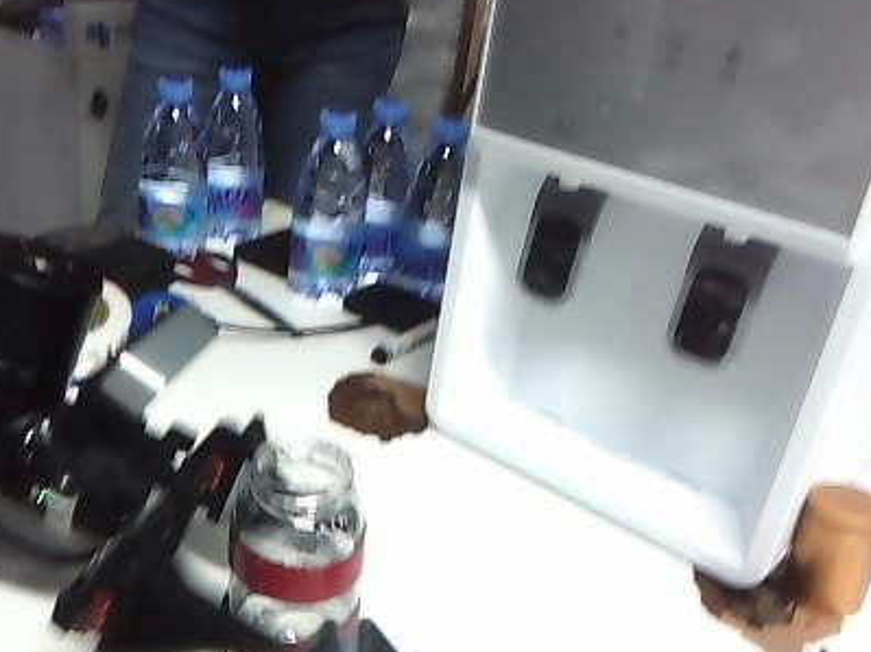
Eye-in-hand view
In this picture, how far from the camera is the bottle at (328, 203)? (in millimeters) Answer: 868 millimeters
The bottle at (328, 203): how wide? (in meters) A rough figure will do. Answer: 0.06 meters
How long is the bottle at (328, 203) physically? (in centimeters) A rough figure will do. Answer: 16 centimeters
